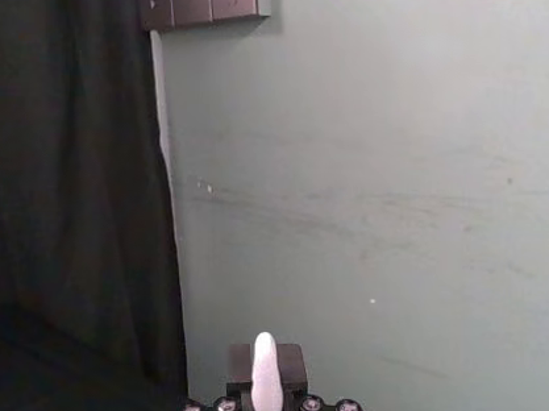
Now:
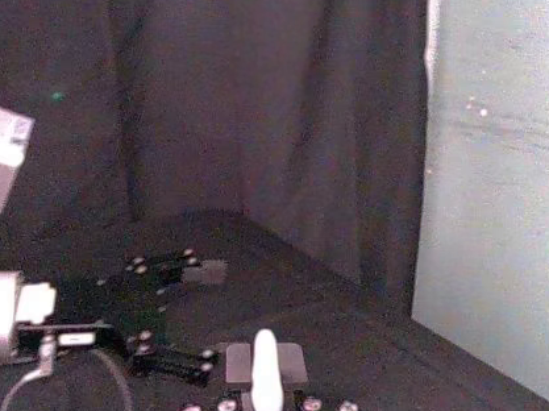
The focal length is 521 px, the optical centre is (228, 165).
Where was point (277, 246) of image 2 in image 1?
[45, 335]
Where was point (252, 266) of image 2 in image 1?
[18, 361]
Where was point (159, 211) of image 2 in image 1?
out of view
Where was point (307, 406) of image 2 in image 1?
on the gripper
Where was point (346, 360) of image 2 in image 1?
out of view
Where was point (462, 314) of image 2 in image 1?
[222, 354]
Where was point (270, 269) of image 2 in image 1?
[35, 360]
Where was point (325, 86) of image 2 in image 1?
[79, 179]
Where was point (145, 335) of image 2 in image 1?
out of view
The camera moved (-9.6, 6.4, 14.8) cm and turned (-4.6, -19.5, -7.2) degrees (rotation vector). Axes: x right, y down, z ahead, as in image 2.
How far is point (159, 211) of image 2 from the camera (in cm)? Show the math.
Same point in image 1: out of view, so can't triangulate
Depth ~ 88.1 cm
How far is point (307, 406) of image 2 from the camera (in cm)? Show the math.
Same point in image 1: it moves with the camera, so can't triangulate
Depth ~ 13.3 cm
